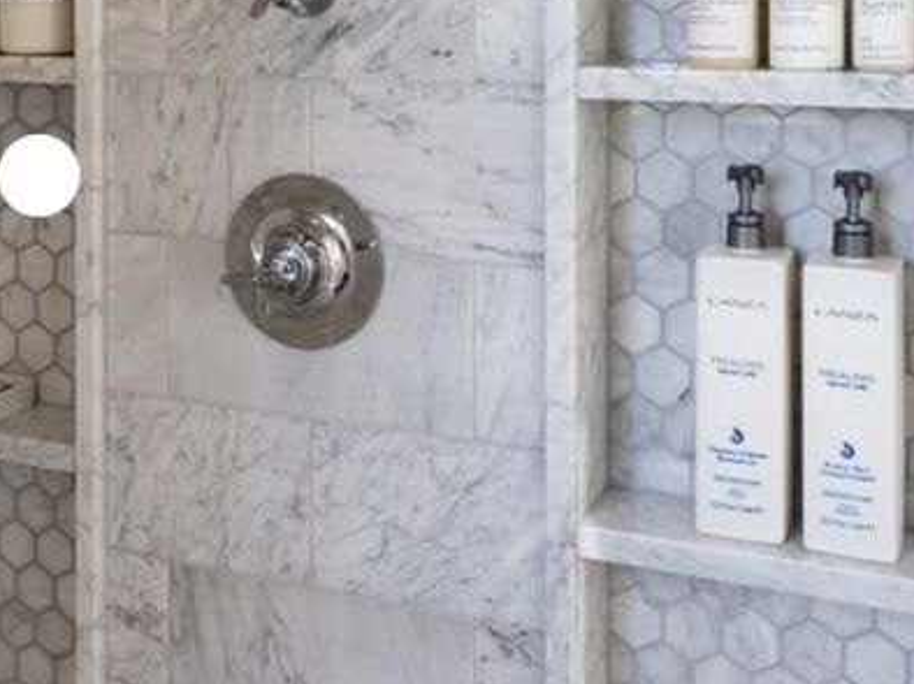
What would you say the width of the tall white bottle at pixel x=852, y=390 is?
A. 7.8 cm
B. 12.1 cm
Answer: A. 7.8 cm
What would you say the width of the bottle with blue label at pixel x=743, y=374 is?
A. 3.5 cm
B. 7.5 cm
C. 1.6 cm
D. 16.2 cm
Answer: B. 7.5 cm
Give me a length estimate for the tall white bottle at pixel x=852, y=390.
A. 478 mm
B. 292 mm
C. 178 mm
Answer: B. 292 mm
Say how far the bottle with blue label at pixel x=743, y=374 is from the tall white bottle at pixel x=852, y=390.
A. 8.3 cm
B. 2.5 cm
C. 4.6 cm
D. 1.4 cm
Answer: A. 8.3 cm
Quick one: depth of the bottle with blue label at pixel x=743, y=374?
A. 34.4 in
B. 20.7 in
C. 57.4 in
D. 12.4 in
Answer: C. 57.4 in
